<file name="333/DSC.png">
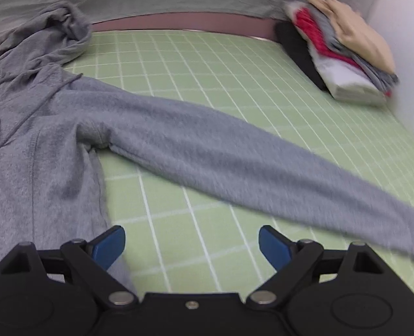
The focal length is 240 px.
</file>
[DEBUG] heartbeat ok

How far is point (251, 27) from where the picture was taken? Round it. 58 centimetres.
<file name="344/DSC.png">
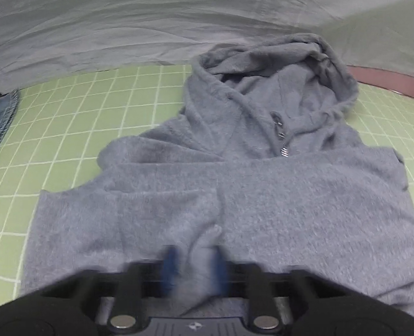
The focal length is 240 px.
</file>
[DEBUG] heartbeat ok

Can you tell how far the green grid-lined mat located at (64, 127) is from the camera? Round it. 28 centimetres.
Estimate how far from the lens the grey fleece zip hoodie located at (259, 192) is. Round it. 19 centimetres.
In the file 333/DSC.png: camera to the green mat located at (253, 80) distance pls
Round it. 42 centimetres.
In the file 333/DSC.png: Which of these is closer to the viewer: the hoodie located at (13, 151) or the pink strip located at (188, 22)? The hoodie.
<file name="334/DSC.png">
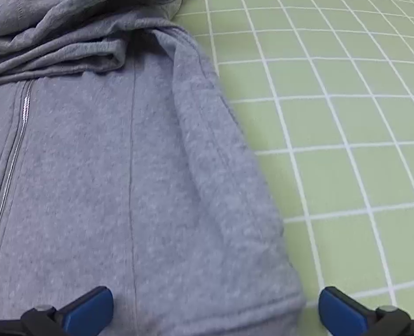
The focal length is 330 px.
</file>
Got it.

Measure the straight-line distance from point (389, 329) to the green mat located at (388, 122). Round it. 20 centimetres.
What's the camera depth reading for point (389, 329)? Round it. 7 centimetres.
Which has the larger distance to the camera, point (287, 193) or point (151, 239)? Point (287, 193).
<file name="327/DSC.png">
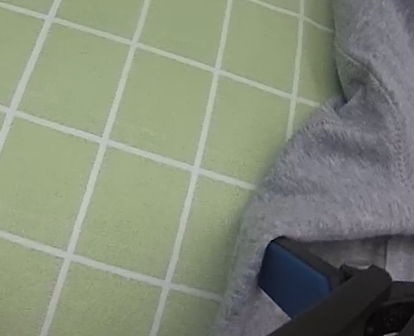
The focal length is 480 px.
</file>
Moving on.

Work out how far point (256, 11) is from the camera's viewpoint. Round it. 23 centimetres.
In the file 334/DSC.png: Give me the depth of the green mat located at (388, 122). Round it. 23 centimetres.
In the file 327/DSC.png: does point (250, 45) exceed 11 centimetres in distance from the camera Yes.
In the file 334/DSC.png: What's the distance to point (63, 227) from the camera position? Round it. 16 centimetres.
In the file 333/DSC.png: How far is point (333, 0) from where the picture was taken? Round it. 45 centimetres.
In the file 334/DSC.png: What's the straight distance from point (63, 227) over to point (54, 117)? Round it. 11 centimetres.
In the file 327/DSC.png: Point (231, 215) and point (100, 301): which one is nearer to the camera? Point (100, 301).
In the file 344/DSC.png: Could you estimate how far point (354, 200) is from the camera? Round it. 18 centimetres.
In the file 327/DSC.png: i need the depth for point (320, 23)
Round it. 24 centimetres.
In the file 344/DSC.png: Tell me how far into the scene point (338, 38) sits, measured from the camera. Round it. 36 centimetres.
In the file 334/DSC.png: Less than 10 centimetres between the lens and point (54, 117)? No.
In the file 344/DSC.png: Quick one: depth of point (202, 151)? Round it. 22 centimetres.
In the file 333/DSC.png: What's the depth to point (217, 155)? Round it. 25 centimetres.
